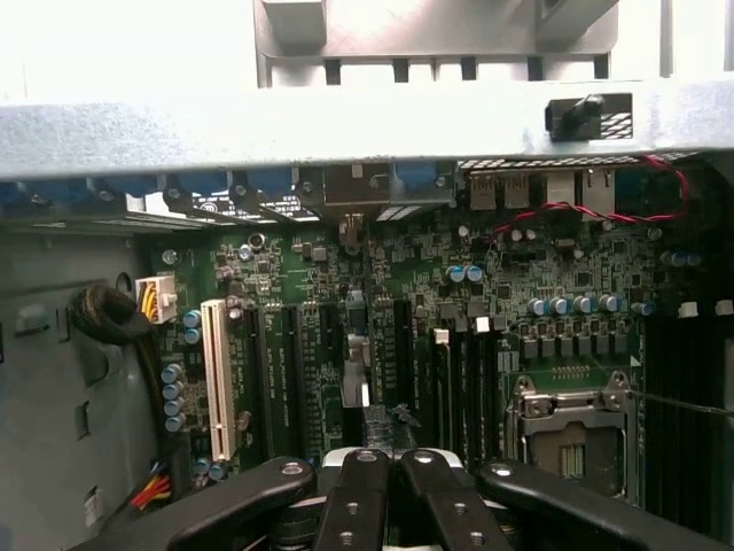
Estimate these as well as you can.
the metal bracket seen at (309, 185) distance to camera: 14 cm
